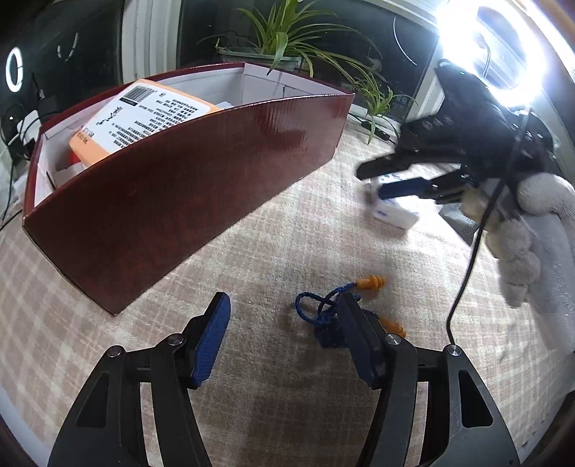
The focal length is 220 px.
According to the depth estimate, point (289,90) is 0.25m from the camera.
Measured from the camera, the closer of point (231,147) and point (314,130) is point (231,147).
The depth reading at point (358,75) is 0.38m.
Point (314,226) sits 0.20m from the camera.
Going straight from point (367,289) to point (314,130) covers 0.15m.
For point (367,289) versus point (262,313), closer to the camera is point (262,313).
